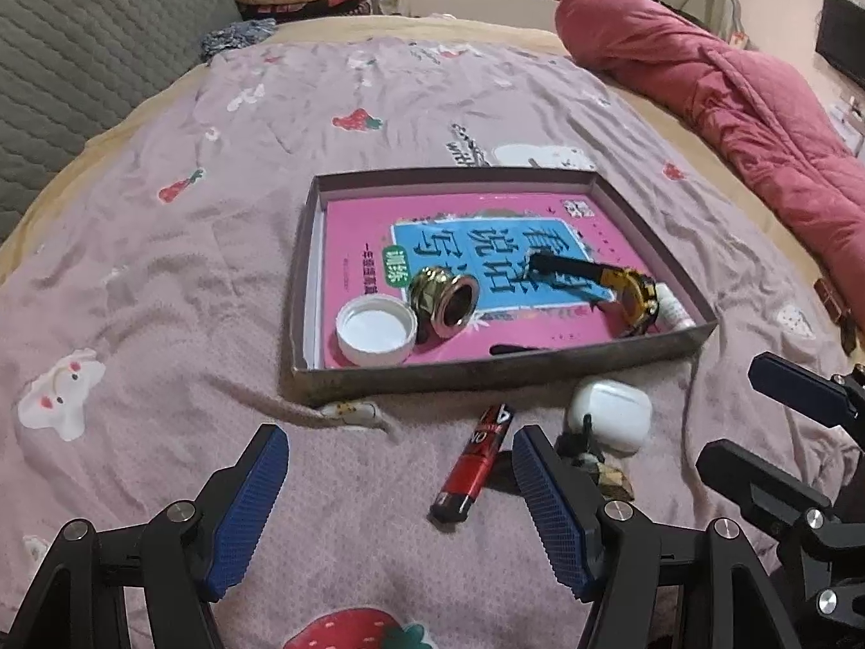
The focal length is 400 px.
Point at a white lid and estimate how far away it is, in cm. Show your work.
Pixel: (376, 328)
Opposite edges: (336, 330), (416, 330)
Size in pixels = 416 − 336 = 80 px
Real size ≈ 5.0 cm
Depth = focal length × real size / size in pixels = 400 × 5.0 / 80 = 25.0 cm
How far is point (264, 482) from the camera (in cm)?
9.8
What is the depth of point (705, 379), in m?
0.243
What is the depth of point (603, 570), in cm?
6.1
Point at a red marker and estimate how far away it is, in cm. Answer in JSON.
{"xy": [473, 467], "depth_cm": 20.2}
